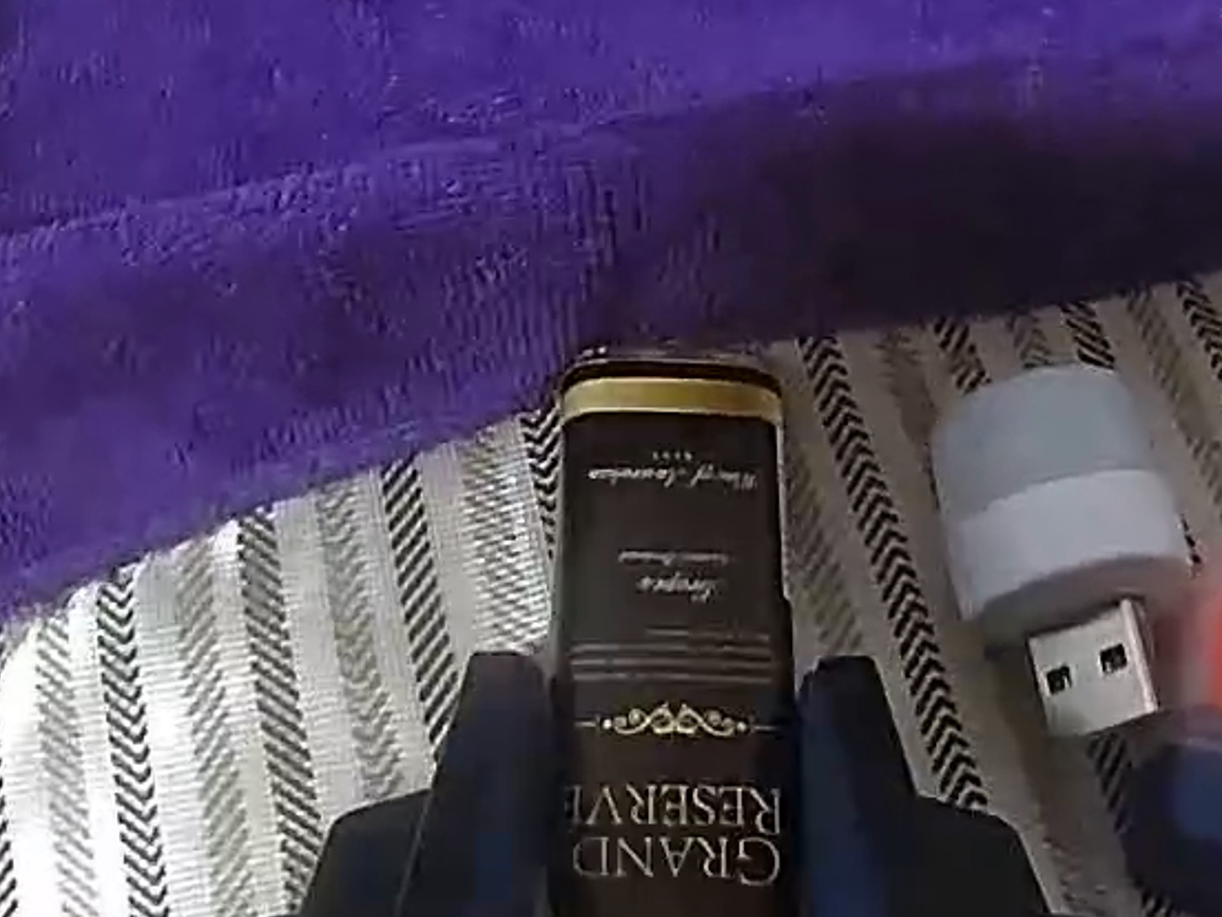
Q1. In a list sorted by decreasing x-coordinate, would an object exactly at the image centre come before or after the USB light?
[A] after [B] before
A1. A

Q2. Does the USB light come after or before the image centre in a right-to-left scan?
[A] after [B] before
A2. B

